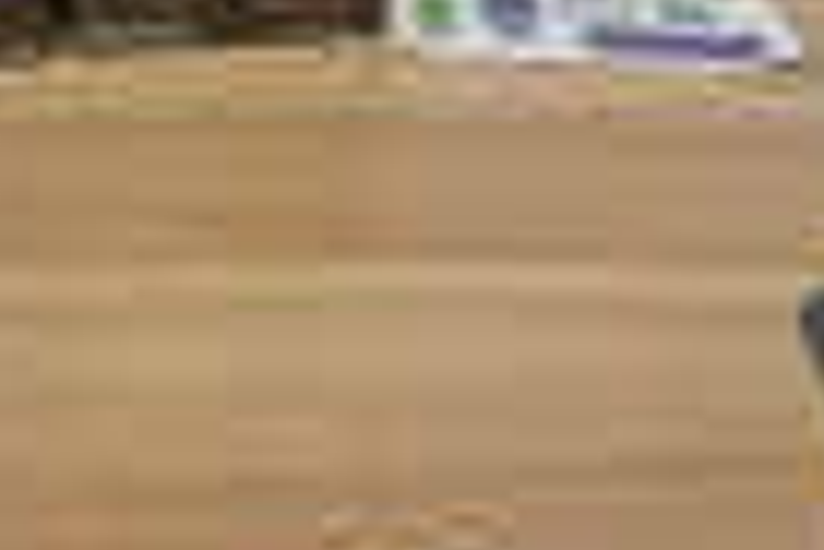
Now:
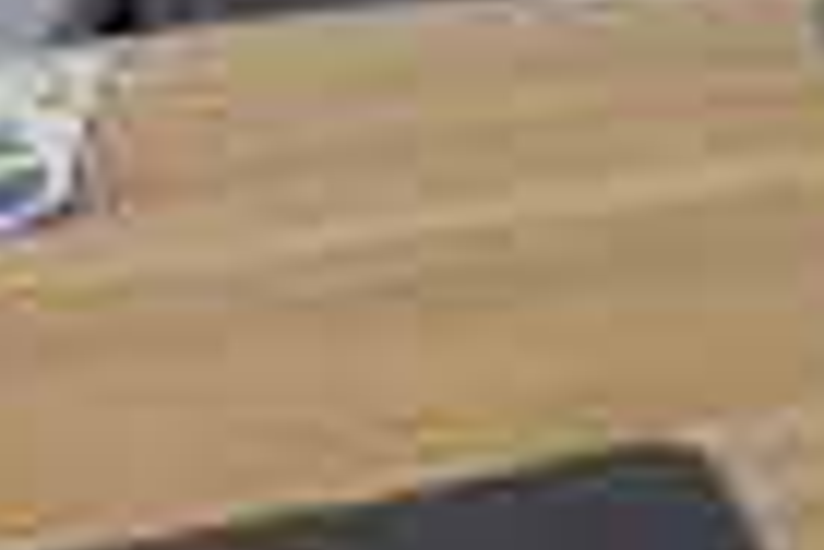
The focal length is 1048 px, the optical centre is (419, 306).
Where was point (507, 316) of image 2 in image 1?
out of view
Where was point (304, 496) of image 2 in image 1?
out of view
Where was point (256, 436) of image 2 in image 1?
out of view
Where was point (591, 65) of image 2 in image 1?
out of view
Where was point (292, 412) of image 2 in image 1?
out of view
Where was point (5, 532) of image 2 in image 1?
out of view
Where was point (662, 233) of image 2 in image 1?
out of view
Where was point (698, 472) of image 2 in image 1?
out of view
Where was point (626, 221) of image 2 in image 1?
out of view
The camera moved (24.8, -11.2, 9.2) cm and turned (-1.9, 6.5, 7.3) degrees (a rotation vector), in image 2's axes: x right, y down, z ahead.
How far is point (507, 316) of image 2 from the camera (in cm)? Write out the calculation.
Match in image 1: out of view, so can't triangulate
Depth ≈ 35.3 cm
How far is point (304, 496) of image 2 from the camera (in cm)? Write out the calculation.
Match in image 1: out of view, so can't triangulate
Depth ≈ 29.6 cm
